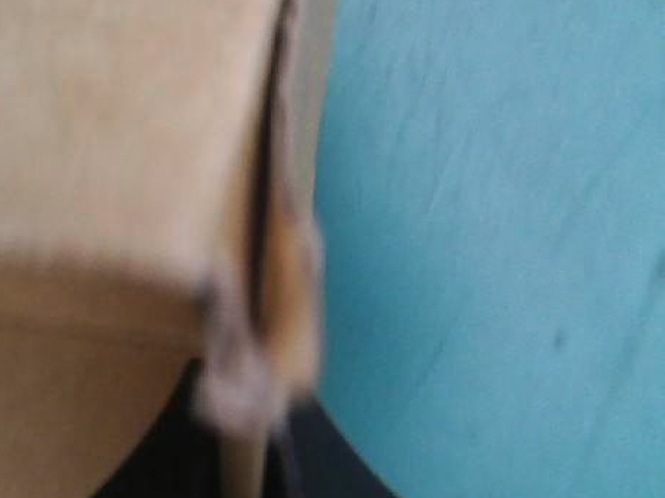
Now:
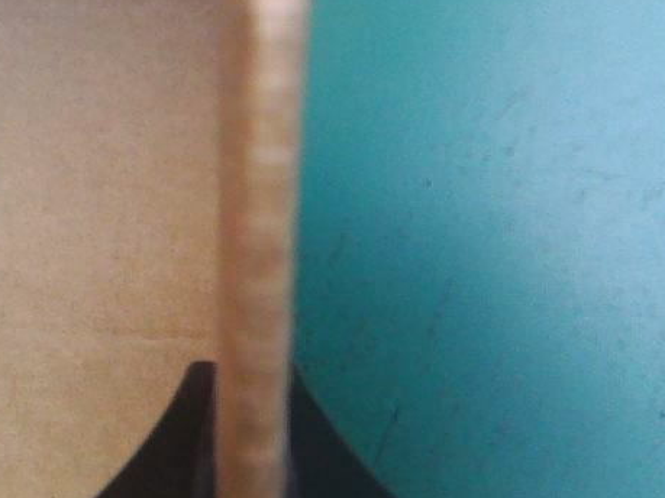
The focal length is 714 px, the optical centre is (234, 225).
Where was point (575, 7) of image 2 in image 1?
out of view
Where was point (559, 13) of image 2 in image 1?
out of view
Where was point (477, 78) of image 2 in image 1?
out of view
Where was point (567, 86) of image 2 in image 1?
out of view
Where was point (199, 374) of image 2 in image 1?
on the gripper
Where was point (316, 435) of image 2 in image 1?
on the gripper
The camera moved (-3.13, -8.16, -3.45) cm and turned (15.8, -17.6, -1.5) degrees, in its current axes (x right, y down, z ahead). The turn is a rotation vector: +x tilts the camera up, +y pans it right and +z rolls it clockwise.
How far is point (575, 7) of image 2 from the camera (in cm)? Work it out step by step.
In image 1: out of view, so can't triangulate
Depth ≈ 27.2 cm
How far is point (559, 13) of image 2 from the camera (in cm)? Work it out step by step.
In image 1: out of view, so can't triangulate
Depth ≈ 27.4 cm
